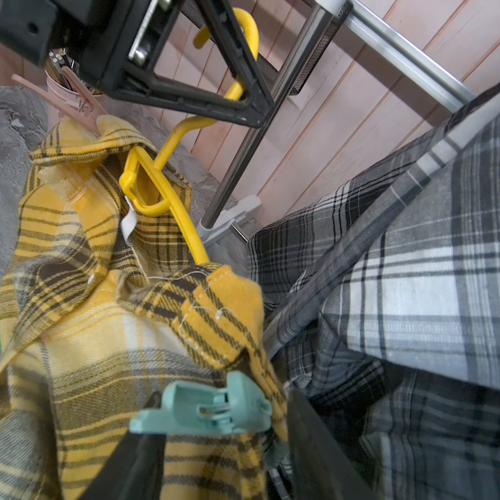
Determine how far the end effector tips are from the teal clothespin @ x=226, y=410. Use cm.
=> Looks like 0.7 cm.
